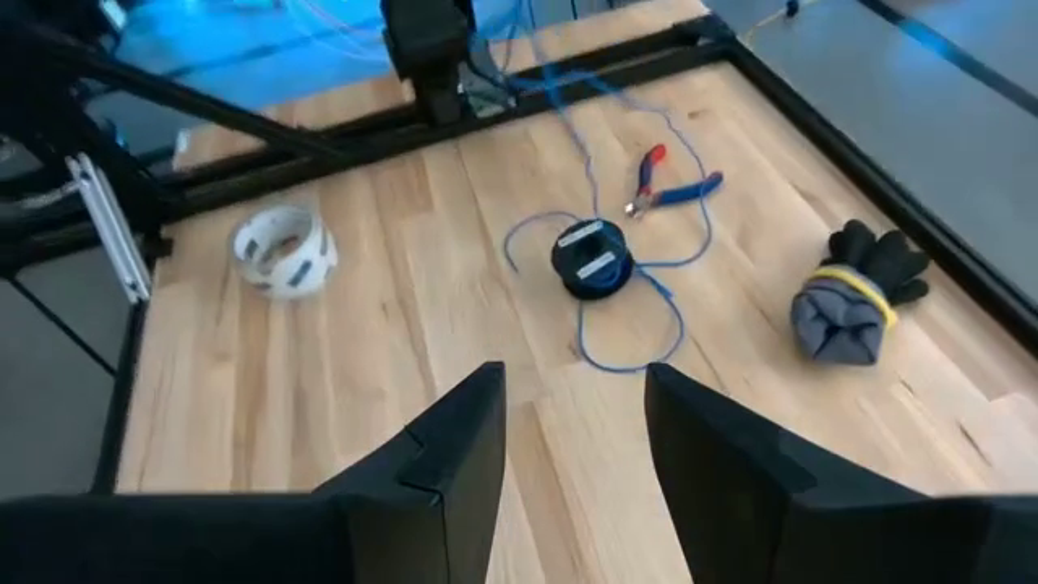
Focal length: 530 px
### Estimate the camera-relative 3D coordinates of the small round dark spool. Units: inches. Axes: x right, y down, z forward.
1.5, -1.2, 17.9

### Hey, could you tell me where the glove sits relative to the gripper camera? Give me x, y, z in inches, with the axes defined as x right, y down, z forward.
10.2, -0.3, 15.8

